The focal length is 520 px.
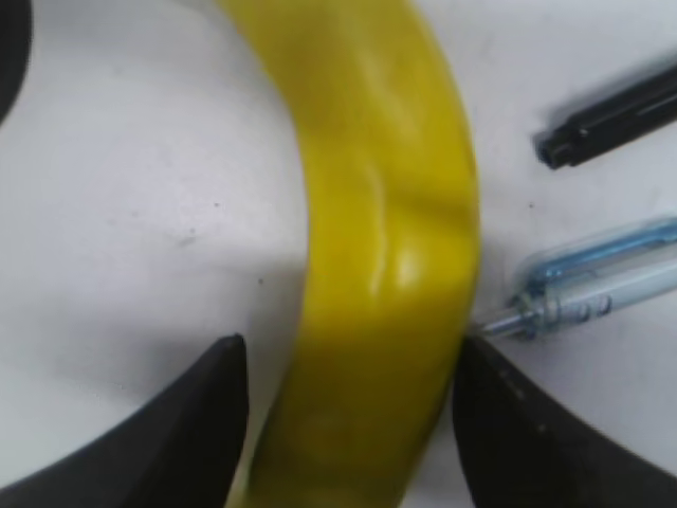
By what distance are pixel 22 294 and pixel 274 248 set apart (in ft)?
0.217

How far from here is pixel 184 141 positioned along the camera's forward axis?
0.425 feet

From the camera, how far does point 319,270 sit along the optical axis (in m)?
0.106

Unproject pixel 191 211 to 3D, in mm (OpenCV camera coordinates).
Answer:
(-37, -6, 132)

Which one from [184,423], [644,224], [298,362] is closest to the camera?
[184,423]

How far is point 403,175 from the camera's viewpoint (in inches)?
3.90

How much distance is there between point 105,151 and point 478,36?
96 mm

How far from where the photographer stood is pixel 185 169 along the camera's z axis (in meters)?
0.130

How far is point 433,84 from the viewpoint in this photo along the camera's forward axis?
3.94 inches

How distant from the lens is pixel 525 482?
0.259 feet

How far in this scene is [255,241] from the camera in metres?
0.133

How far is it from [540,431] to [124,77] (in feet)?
0.385

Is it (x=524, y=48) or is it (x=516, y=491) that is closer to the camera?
(x=516, y=491)

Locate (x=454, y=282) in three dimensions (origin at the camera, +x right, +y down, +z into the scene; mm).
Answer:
(23, 10, 103)

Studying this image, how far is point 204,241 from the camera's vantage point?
0.133 metres

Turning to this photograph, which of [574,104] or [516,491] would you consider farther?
[574,104]
